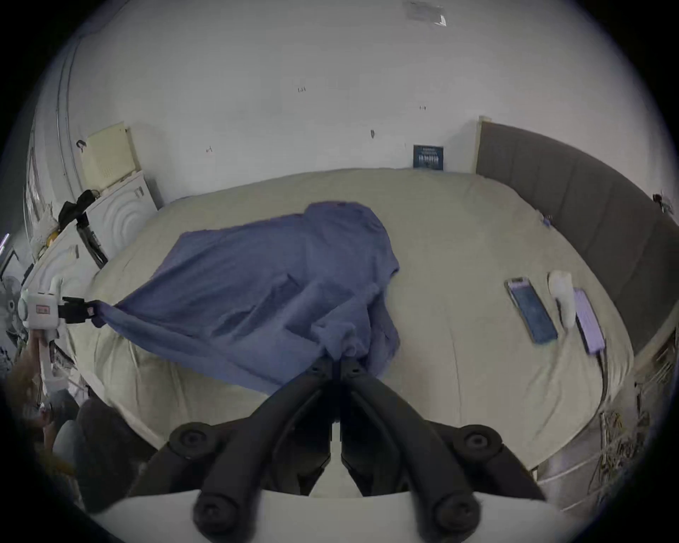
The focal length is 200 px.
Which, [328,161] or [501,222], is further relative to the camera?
[328,161]

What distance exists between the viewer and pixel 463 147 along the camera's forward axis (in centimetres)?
84.9

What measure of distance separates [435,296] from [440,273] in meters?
0.06

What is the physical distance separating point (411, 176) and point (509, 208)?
1.462 feet

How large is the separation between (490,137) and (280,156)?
1.11 meters

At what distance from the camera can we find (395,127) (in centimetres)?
84.3

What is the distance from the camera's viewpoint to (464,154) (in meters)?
0.88

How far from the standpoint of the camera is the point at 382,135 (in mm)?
879

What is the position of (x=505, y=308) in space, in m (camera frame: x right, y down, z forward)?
(0.282, 0.063, 0.263)

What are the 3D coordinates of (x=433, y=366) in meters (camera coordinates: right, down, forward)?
(0.122, 0.123, 0.226)

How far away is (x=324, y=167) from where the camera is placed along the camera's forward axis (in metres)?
1.02

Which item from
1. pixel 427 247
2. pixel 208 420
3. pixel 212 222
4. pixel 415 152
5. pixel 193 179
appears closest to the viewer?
pixel 208 420

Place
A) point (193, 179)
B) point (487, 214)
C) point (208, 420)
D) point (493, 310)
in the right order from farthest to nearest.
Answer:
point (193, 179)
point (487, 214)
point (493, 310)
point (208, 420)

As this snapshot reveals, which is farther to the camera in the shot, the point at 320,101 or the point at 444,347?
the point at 320,101

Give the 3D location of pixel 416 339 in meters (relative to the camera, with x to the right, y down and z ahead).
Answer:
(0.106, 0.095, 0.256)

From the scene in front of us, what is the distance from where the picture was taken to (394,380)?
0.22 m

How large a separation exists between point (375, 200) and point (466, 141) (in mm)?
829

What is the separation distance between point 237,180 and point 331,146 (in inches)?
24.18

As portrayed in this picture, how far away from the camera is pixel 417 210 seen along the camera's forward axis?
515 millimetres

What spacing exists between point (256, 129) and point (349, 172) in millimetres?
588

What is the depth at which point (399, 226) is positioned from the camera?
1.504 ft

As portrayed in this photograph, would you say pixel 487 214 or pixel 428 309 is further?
pixel 487 214

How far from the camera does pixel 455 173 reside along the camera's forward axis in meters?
0.85
